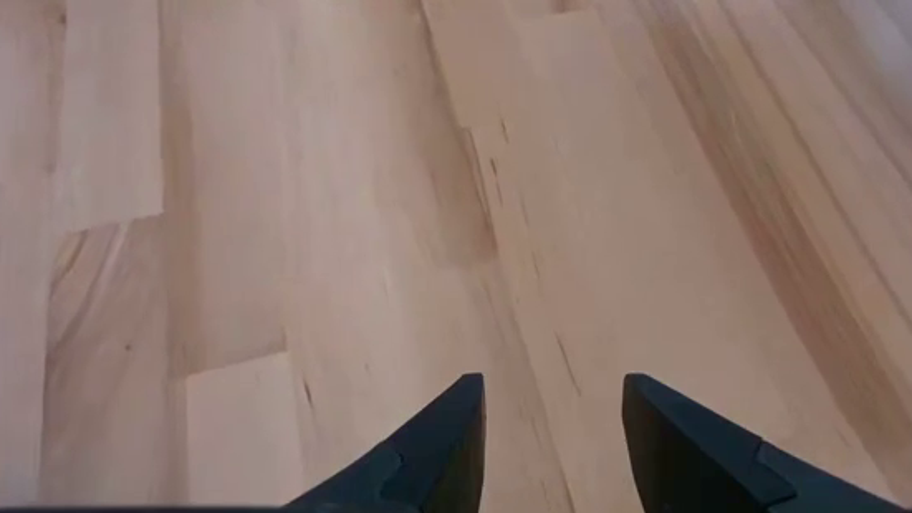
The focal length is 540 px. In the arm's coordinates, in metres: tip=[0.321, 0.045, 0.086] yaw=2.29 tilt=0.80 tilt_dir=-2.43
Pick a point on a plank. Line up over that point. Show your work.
Plank: pixel (108, 189)
Where the gripper would land: (539, 468)
Gap right in the picture ≈ -0.194 m
Gap up in the picture ≈ 0.119 m
Picture right, in the arm's axes = (cos(yaw), sin(yaw)) = (cos(2.29), sin(2.29)) = (-0.659, 0.752)
Picture up, in the arm's axes = (-sin(yaw), cos(yaw)) = (-0.752, -0.659)
Move = gap right · picture right + gap up · picture up = -0.194 · (-0.659, 0.752) + 0.119 · (-0.752, -0.659) = (0.038, -0.224) m
Target = tip + move = (0.321, 0.045) + (0.038, -0.224) = (0.359, -0.179) m
Distance to move = √(0.038² + (-0.224)²) = 0.227 m
Lined up already (within 0.02 m)? 0.227 ≥ 0.02, so no
